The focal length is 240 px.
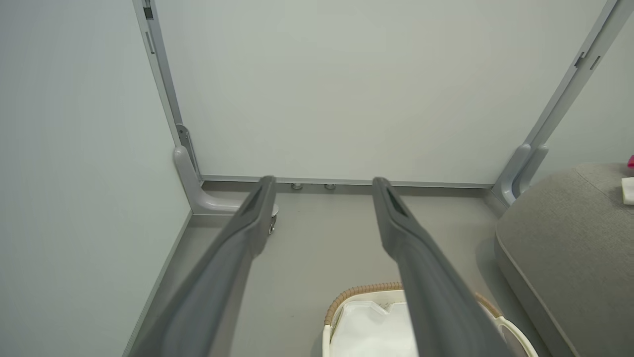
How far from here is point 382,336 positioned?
42.7 cm

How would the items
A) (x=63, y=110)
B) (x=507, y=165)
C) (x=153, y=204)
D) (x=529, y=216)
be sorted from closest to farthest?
(x=63, y=110) → (x=153, y=204) → (x=529, y=216) → (x=507, y=165)

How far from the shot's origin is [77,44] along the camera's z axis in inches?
10.22

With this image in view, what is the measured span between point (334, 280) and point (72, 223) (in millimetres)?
496

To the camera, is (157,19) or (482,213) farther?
(482,213)

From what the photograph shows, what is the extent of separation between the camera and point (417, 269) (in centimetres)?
6.7

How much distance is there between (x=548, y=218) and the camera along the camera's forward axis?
1.472 ft

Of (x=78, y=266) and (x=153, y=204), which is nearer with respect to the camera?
(x=78, y=266)

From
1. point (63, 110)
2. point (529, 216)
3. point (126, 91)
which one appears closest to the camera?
point (63, 110)

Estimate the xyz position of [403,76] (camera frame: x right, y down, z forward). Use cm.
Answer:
(20.5, -22.3, 57.3)

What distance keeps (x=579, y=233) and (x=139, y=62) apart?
2.604ft

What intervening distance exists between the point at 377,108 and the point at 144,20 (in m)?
0.507

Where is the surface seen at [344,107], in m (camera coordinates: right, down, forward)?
(0.068, -0.157, 0.611)

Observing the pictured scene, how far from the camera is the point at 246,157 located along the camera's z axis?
677 mm

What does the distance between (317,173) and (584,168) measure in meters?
0.598

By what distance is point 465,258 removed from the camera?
65.4 cm

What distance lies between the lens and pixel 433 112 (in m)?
0.634

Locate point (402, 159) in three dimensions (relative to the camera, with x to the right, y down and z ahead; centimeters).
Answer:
(25.3, -3.1, 71.9)

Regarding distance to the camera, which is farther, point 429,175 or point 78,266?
point 429,175

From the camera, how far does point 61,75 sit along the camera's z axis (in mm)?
244

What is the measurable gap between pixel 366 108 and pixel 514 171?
21.80 inches

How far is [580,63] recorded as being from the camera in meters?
0.582

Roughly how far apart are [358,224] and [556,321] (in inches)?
17.99
